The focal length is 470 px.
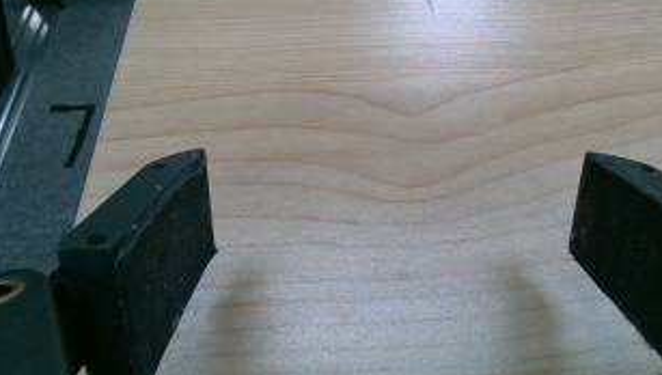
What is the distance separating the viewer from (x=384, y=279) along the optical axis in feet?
0.37

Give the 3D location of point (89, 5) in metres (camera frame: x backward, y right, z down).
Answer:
(-1.297, -0.671, -0.508)

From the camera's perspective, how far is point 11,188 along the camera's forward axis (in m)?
0.99

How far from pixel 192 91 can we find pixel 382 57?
0.06 meters

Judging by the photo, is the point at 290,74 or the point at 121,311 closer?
the point at 121,311

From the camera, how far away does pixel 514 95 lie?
0.454ft

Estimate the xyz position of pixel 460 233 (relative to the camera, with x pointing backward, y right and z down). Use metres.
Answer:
(-0.117, 0.032, 0.012)

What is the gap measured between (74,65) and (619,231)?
1.33 meters

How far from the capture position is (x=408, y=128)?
0.440ft

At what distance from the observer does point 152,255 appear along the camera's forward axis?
2.89 inches

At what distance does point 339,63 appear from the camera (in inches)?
5.87

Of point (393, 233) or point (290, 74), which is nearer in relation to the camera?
point (393, 233)

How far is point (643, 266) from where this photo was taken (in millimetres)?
72

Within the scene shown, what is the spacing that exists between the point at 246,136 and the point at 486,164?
68mm

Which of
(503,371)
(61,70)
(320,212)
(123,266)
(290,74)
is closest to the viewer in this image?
(123,266)

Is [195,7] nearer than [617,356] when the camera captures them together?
No

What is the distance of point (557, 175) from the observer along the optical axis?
124 mm

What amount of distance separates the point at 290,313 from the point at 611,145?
9.9cm

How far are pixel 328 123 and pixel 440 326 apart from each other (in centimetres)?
6.4

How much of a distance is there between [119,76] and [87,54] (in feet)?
3.99

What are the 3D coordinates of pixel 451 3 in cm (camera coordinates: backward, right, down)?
(-16.1, 4.3, -6.5)

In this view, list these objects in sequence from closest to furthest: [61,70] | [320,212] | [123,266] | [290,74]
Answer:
[123,266] → [320,212] → [290,74] → [61,70]

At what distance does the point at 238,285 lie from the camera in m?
0.11
